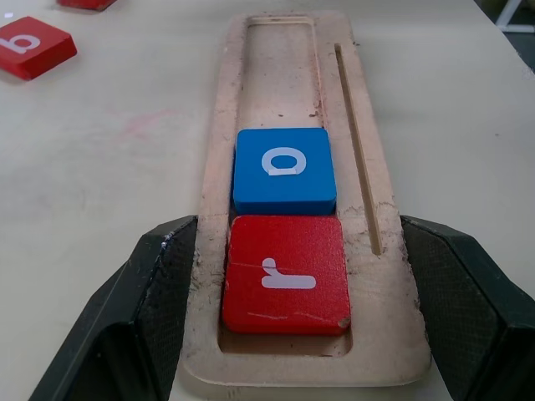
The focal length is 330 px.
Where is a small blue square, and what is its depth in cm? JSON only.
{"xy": [282, 167], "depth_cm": 10.4}
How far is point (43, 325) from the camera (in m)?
0.078
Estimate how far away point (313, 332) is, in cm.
7.8
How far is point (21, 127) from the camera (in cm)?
12.2
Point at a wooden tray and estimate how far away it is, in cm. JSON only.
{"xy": [290, 73], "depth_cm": 14.3}
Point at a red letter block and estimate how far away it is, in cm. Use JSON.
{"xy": [287, 276], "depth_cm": 8.3}
